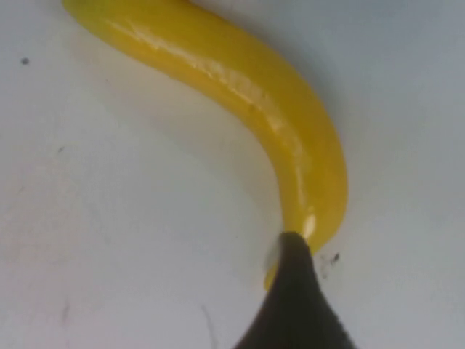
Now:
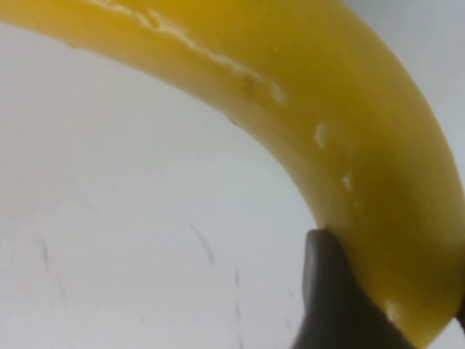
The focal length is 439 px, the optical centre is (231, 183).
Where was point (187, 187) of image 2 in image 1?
[212, 280]
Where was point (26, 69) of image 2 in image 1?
[99, 150]
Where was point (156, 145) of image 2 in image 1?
[194, 236]
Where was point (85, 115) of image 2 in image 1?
[139, 198]
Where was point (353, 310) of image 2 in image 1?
on the gripper
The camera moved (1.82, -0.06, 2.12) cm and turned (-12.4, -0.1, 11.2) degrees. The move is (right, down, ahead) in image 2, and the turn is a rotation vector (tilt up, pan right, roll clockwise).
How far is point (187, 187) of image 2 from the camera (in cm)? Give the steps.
In image 1: (212, 280)
Lens distortion: small
Corrected for the turn = (212, 280) rotated by (12.4, 0.1, -11.2) degrees = (223, 186)
Shift in x = 223 − 187 = 36 px
Pixels from centre = 223 − 231 = -8 px
Depth = (focal length × move right − pixels from centre × move ahead) ÷ shift = (439 × 1.82 − (-8) × 2.12) ÷ 36 = (798.98 − (-16.96)) ÷ 36 = 815.94 ÷ 36 = 22.7 cm
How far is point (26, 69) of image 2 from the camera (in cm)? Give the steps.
In image 1: (99, 150)
Lens distortion: small
Corrected for the turn = (99, 150) rotated by (12.4, 0.1, -11.2) degrees = (82, 80)
Shift in x = 82 − 26 = 56 px
Pixels from centre = 82 − 231 = -149 px
Depth = (focal length × move right − pixels from centre × move ahead) ÷ shift = (439 × 1.82 − (-149) × 2.12) ÷ 56 = (798.98 − (-315.88)) ÷ 56 = 1114.86 ÷ 56 = 19.9 cm
